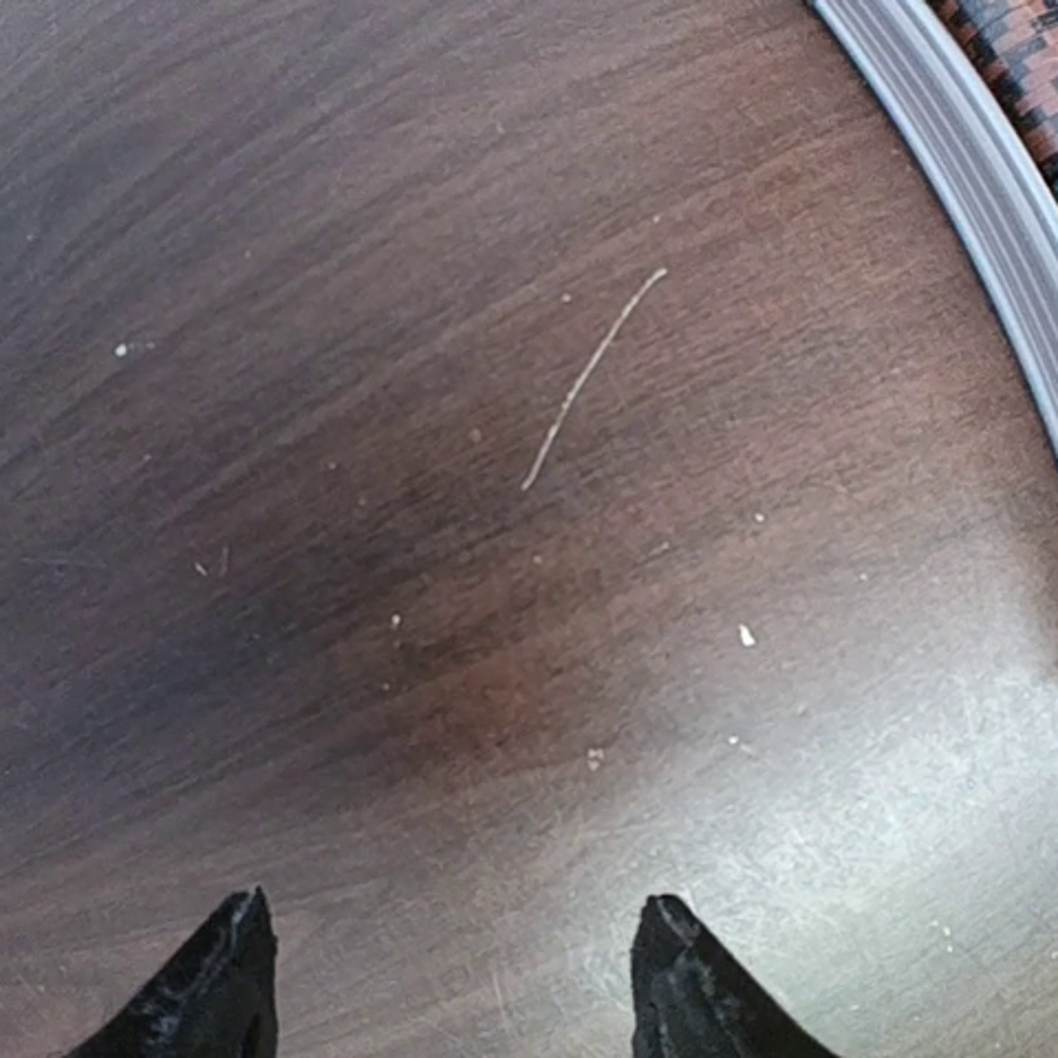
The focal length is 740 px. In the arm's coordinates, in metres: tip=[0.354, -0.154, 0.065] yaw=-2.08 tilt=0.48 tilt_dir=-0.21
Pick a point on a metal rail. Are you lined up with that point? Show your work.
Metal rail: pixel (1006, 214)
Going straight down, the gripper lands at: (493, 813)
Offset right in the image ≈ 0.111 m
Offset up in the image ≈ 0.124 m
Image right, in the arm's axes = (cos(yaw), sin(yaw)) = (cos(-2.08), sin(-2.08)) = (-0.487, -0.873)
Image up, in the arm's axes = (-sin(yaw), cos(yaw)) = (0.873, -0.487)
Move = offset right · image right + offset up · image up = 0.111 · (-0.487, -0.873) + 0.124 · (0.873, -0.487) = (0.054, -0.157) m
Goal = tip + move = (0.354, -0.154) + (0.054, -0.157) = (0.408, -0.311) m
Length of the move = √(0.054² + (-0.157)²) = 0.166 m
Lined up (within 0.02 m)? 0.166 ≥ 0.02, so no
